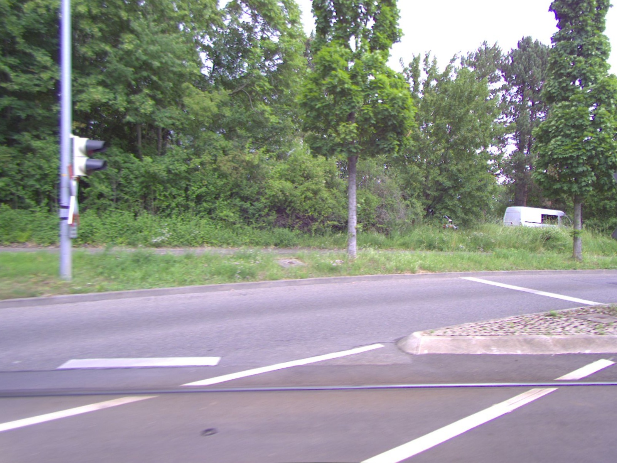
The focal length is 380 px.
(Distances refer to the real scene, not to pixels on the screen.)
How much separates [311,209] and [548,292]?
9.93m

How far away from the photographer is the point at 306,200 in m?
16.4

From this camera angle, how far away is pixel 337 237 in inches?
655

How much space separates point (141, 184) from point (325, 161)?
8276 mm

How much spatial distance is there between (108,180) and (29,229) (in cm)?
281

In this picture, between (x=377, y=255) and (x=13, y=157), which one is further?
(x=13, y=157)

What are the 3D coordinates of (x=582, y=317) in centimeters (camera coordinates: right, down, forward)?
(415, 125, 559)

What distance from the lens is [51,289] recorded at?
6.95m

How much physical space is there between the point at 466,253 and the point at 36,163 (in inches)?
581

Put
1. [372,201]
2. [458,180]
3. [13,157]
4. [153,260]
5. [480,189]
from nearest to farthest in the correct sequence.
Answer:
1. [153,260]
2. [13,157]
3. [372,201]
4. [480,189]
5. [458,180]

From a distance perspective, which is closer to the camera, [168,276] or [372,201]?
[168,276]

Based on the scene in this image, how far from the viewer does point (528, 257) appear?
46.4ft

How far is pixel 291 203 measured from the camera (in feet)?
52.8

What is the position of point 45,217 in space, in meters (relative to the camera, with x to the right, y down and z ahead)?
(-8.47, -0.42, 12.58)

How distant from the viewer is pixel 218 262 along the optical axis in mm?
9447

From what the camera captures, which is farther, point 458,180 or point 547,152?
point 458,180

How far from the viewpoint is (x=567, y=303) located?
6727 mm

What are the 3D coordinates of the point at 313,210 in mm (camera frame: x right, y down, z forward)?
(238, -870, 16525)

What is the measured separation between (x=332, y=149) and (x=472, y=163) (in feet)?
45.9

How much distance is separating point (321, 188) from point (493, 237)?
9.41 meters

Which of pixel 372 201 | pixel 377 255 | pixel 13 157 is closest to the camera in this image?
pixel 377 255

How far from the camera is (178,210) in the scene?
14520mm

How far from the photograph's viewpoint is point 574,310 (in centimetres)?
617
